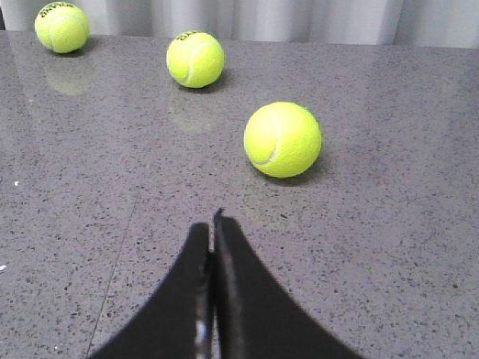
I'm wondering whether the tennis ball at <284, 140> is less wide than 8 centimetres. Answer: Yes
Depth of the tennis ball at <284, 140> from the viewer? Answer: Looks like 36.8 centimetres.
